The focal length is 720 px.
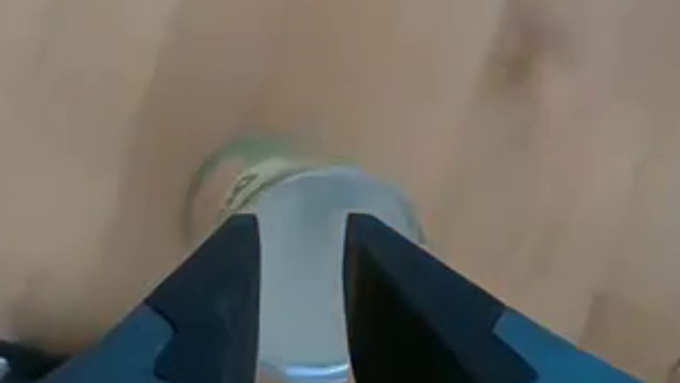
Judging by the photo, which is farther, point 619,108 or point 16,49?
point 619,108

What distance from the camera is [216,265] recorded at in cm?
8.4

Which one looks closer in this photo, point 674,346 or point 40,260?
point 40,260

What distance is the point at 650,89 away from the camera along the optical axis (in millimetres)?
363

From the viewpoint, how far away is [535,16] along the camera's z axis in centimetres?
33.7

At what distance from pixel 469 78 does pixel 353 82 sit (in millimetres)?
56

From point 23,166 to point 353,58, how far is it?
0.486 ft

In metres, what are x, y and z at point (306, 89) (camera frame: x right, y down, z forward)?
(-0.015, -0.045, 0.310)

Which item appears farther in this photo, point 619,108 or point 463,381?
point 619,108

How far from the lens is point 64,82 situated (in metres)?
0.277

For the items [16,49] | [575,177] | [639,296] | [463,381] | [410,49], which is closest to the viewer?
[463,381]

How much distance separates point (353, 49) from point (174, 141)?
0.288ft

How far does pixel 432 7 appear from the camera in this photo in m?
0.321

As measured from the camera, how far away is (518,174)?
0.350m

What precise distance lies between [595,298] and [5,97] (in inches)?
11.47

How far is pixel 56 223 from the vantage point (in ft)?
0.940

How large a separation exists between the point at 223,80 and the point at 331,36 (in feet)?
0.168

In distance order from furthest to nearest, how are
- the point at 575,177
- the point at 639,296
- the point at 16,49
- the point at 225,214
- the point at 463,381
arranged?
the point at 639,296, the point at 575,177, the point at 225,214, the point at 16,49, the point at 463,381

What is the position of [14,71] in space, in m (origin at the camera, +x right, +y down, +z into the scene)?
(-0.132, -0.048, 0.270)

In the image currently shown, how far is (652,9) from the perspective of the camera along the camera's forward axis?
35.6 cm

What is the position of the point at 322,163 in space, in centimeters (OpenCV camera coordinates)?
(-0.9, -1.2, 30.9)

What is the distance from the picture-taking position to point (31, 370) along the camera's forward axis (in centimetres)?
28.0
